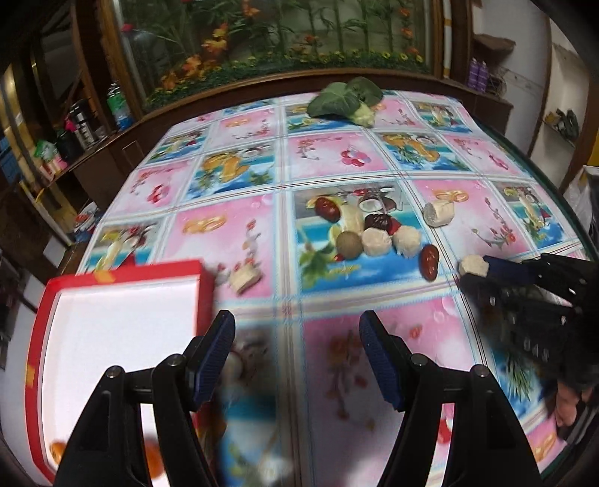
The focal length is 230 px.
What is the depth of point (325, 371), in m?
0.129
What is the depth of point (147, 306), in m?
0.160
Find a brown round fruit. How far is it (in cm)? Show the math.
Location: (348, 242)
Edge pixels: (345, 231), (353, 259)
Span in the image = √((353 - 345)² + (259 - 231)²) = 29 px
True span ≈ 2.3 cm
Distance from the camera = focal length × true span / span in the image = 230 × 2.3 / 29 = 18.2 cm
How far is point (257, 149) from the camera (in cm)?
31.2
